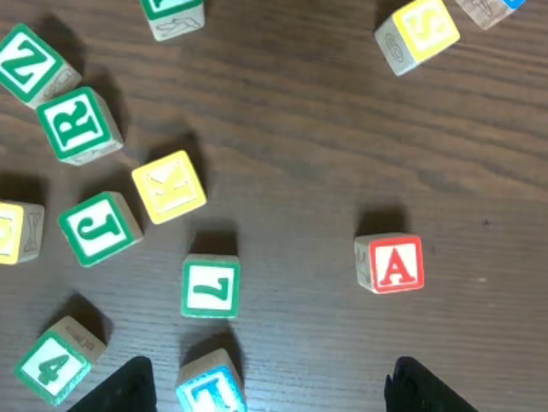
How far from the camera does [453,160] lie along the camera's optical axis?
11.23 inches

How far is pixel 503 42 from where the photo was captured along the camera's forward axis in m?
0.288

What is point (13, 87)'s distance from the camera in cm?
22.8

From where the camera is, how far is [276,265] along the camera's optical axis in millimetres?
274

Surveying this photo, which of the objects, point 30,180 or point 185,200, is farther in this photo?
point 30,180

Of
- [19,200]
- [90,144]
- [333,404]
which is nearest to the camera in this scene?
[90,144]

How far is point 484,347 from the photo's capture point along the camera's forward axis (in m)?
0.289

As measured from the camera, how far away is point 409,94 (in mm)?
282

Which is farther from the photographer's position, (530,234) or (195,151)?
(530,234)

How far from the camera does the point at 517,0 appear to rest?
0.256 metres

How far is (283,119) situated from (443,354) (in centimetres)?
17.5

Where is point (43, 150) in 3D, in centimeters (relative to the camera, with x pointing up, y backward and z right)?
(3.1, -25.9, -13.0)

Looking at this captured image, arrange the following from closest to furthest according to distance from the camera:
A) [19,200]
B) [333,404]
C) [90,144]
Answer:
[90,144] < [19,200] < [333,404]

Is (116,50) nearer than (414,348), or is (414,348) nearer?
(116,50)

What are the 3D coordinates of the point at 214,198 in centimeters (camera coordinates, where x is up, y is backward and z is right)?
(0.4, -26.9, -3.5)

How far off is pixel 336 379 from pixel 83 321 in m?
0.154

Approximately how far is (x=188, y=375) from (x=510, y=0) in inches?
10.58

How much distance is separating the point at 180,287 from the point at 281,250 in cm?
6.3

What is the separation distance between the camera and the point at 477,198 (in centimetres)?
28.7

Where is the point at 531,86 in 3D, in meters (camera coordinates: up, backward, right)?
(0.074, -0.291, 0.160)

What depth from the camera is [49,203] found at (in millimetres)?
259

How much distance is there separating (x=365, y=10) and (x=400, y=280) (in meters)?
0.159

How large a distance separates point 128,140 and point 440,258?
0.653ft
